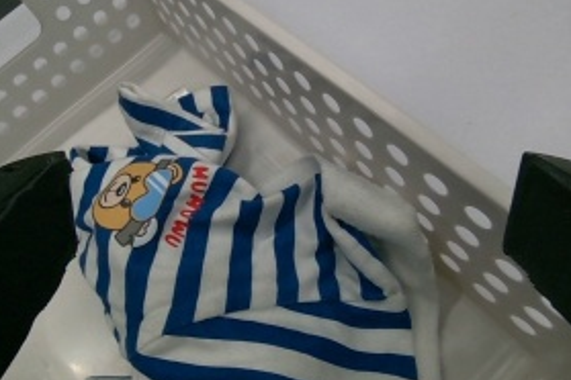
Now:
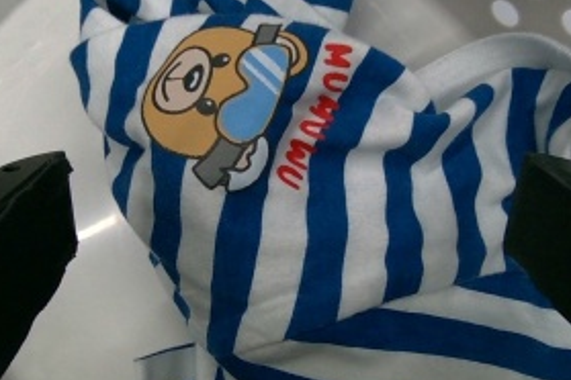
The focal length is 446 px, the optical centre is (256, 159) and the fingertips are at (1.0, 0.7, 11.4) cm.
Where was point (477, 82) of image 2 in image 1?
[291, 183]
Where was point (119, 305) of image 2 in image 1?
[82, 349]
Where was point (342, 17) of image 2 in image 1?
[216, 153]
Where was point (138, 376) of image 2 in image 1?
out of view
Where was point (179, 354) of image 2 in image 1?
out of view
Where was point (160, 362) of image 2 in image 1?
out of view
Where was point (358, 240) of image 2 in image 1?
[209, 274]
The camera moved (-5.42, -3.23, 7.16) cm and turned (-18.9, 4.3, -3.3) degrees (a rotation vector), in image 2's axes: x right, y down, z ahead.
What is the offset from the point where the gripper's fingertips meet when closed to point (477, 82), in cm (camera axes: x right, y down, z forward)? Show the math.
In image 1: (291, 183)
Lens distortion: small
Corrected for the turn = (291, 183) rotated by (18.9, -4.3, 3.3) degrees = (261, 34)
Parallax in x = 261 - 477 = -216 px
Pixels from centre = 261 - 256 = 5 px
Depth = (focal length · move right - pixels from centre · move ahead) / parallax = (446 · (-5.42) - 5 · 7.16) / (-216) = (-2417.32 - 35.8) / (-216) = -2453.12 / (-216) = 11.4 cm
Right of the camera = (x - centre x) · depth / focal length = (477 - 256) · 11.4 / 446 = 5.6 cm
Down from the camera = (y - centre y) · depth / focal length = (82 - 159) · 11.4 / 446 = -2.0 cm
From the fingertips = (right, down, depth) - fingertips = (5.6, -2.0, 11.4) - (1.0, 0.7, 11.4) = (4.6, -2.7, 0.0) cm
Between the fingers? no
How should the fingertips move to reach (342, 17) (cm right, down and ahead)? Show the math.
In image 1: (216, 153)
Lens distortion: small
Corrected for the turn = (216, 153) rotated by (18.9, -4.3, 3.3) degrees = (183, -5)
Parallax in x = 183 - 342 = -159 px
Pixels from centre = 183 - 256 = -73 px
Depth = (focal length · move right - pixels from centre · move ahead) / parallax = (446 · (-5.42) - (-73) · 7.16) / (-159) = (-2417.32 - (-522.68)) / (-159) = -1894.64 / (-159) = 11.9 cm
Right of the camera = (x - centre x) · depth / focal length = (342 - 256) · 11.9 / 446 = 2.3 cm
Down from the camera = (y - centre y) · depth / focal length = (17 - 159) · 11.9 / 446 = -3.8 cm
From the fingertips = (right, down, depth) - fingertips = (2.3, -3.8, 11.9) - (1.0, 0.7, 11.4) = (1.3, -4.5, 0.5) cm
Between the fingers? no
